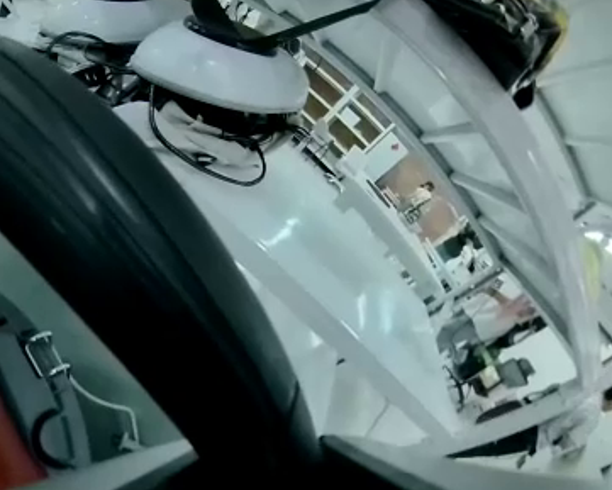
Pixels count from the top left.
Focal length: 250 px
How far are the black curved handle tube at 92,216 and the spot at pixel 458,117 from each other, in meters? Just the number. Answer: 0.613
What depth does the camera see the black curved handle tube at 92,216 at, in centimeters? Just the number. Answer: 4.0
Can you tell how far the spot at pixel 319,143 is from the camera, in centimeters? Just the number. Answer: 483.5
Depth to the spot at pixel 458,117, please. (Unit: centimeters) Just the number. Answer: 48.1
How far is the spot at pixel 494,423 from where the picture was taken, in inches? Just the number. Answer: 17.5
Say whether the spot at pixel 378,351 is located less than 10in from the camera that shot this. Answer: No.
